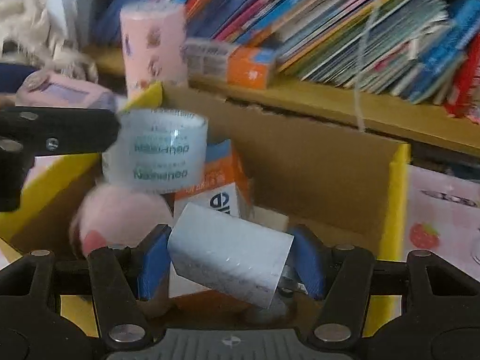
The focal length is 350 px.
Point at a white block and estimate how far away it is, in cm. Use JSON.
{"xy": [229, 260], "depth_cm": 11.7}
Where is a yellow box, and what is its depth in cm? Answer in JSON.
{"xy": [400, 174], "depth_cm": 24.1}
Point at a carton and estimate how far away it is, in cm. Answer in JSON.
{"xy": [226, 186], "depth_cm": 27.4}
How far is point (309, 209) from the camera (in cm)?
34.3
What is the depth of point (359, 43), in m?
0.461
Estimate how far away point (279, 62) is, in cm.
52.0
